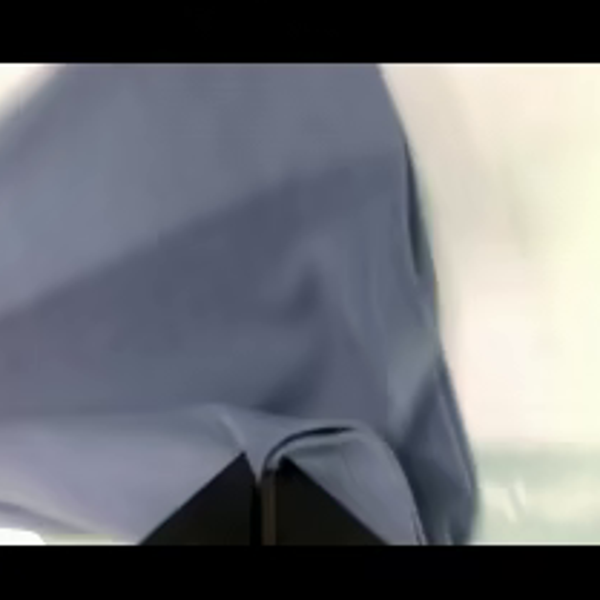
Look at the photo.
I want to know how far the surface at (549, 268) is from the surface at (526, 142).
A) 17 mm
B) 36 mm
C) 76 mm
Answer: B
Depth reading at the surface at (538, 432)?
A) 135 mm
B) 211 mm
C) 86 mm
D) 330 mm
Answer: B
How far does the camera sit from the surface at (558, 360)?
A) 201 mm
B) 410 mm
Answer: A
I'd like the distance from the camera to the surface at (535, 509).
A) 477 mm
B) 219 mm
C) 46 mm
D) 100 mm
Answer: B
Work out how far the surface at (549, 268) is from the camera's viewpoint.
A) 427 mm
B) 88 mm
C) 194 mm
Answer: C
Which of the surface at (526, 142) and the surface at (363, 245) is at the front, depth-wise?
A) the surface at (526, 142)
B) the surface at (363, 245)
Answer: A
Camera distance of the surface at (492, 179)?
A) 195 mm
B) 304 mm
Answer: A
